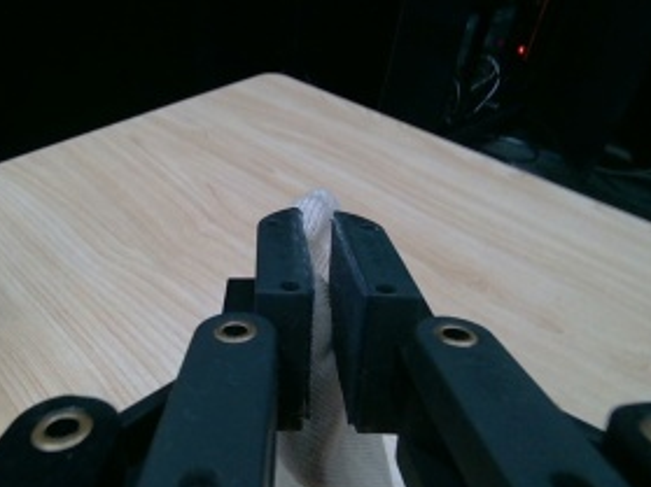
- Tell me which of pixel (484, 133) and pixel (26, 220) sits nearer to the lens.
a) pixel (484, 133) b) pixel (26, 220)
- b
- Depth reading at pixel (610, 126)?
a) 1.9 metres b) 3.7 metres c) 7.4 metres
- a
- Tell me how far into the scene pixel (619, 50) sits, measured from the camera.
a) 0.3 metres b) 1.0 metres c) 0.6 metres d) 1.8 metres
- d
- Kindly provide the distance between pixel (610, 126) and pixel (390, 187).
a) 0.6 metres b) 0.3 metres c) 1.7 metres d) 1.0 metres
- c
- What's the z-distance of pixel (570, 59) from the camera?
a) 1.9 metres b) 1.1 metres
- a
